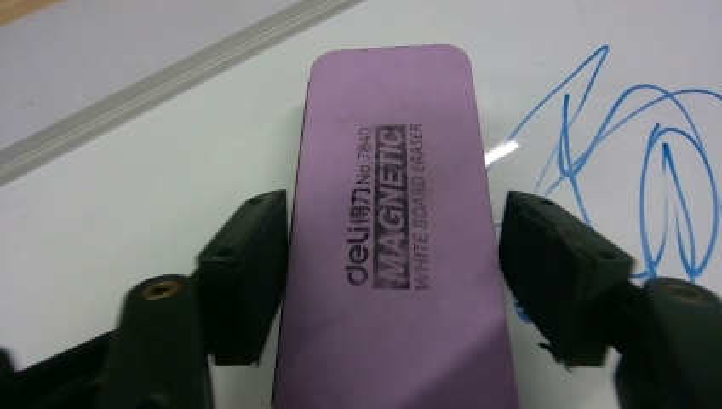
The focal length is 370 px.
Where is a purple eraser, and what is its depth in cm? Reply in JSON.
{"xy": [394, 336], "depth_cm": 7.5}
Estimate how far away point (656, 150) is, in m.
0.12
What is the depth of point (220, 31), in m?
0.19
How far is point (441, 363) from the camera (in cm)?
7.3
